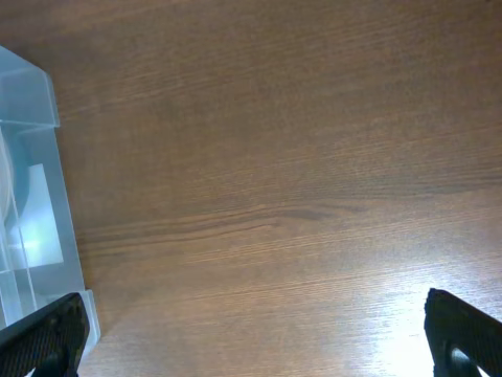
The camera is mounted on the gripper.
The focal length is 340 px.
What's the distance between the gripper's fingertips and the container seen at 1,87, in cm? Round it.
36 cm
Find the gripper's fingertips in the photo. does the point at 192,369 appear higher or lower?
lower
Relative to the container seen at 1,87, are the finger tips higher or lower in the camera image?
lower
